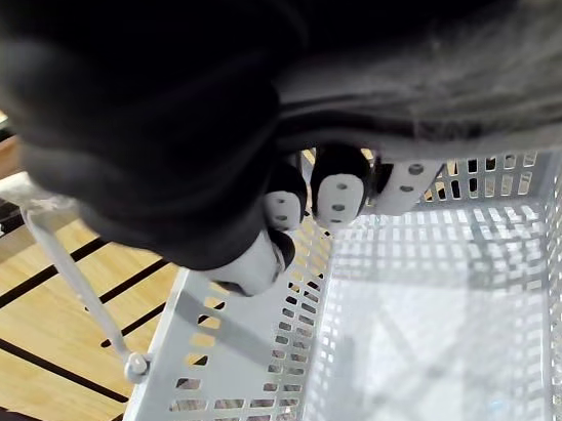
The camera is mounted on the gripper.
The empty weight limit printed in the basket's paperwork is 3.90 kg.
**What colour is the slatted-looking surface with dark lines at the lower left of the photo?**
Light yellowish tan

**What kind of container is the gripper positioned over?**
A plastic basket with slots

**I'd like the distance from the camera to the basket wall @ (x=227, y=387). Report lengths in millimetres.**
212 mm.

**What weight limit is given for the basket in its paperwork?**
3.90 kg

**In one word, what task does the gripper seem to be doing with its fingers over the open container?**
Placing

